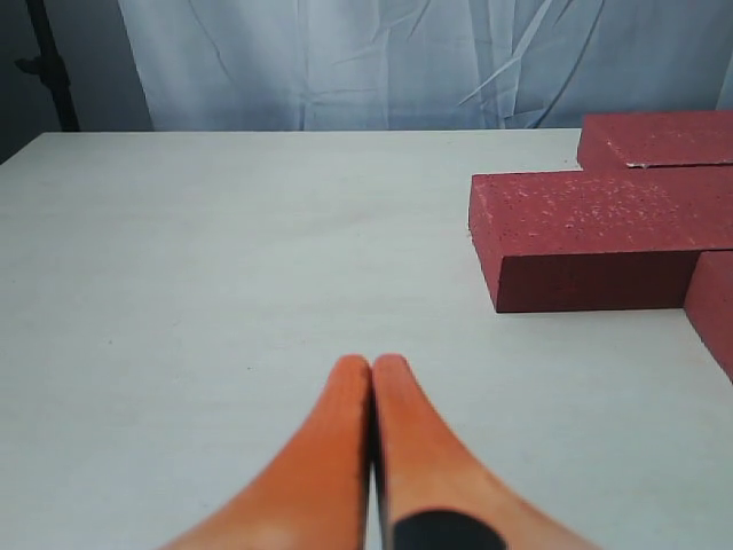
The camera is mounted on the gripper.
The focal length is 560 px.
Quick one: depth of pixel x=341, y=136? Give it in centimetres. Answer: 66.3
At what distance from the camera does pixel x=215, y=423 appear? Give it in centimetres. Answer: 32.6
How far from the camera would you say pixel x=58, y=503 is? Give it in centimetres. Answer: 28.7
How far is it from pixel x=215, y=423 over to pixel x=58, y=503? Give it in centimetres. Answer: 8.4
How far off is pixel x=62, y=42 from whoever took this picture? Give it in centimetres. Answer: 70.3
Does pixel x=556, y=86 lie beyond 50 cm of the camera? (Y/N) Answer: Y.
